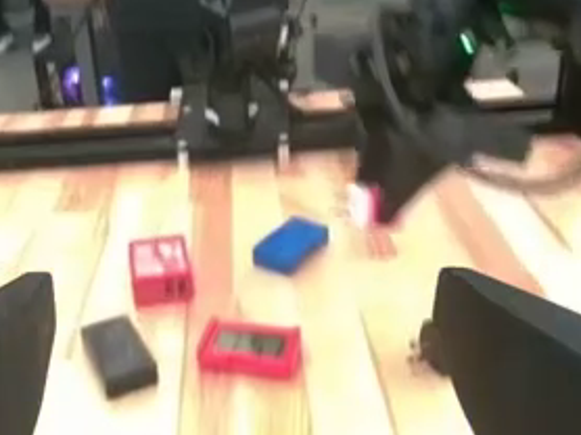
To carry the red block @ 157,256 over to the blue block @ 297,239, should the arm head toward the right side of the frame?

yes

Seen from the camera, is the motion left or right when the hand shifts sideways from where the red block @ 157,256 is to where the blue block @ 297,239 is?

right

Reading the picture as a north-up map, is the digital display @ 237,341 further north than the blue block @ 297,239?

no

